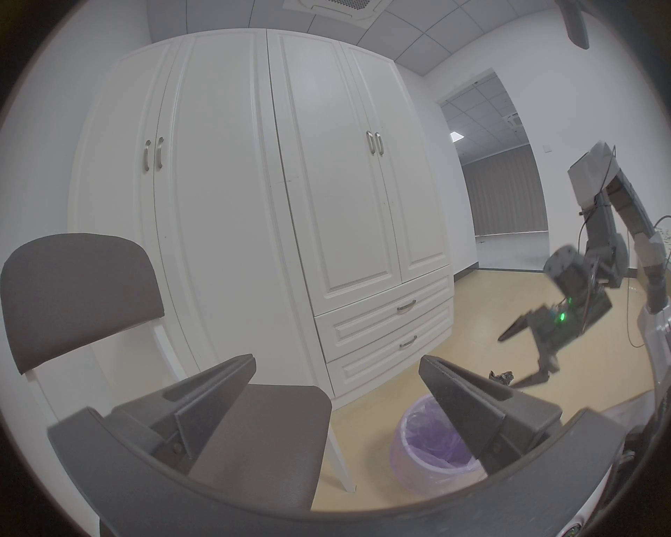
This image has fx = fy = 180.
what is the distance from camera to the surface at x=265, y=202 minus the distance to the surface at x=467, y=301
approximately -0.839 metres
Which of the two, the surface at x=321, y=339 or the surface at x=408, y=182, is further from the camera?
the surface at x=408, y=182
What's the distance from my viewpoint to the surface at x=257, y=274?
approximately 0.498 metres
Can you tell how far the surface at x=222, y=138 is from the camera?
approximately 0.424 metres
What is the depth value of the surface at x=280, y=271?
approximately 0.528 metres
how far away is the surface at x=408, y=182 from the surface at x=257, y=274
approximately 0.734 metres
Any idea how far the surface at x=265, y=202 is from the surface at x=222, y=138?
approximately 0.256 metres
